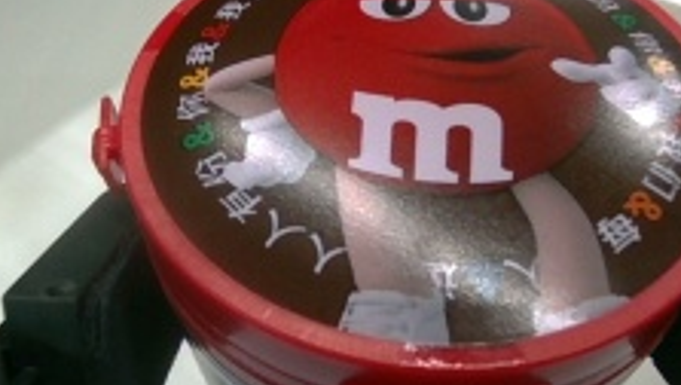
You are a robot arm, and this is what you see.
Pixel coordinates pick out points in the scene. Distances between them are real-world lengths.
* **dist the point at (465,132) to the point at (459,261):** 15 mm.
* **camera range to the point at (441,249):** 61 mm.
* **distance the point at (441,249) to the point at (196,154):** 27 mm.
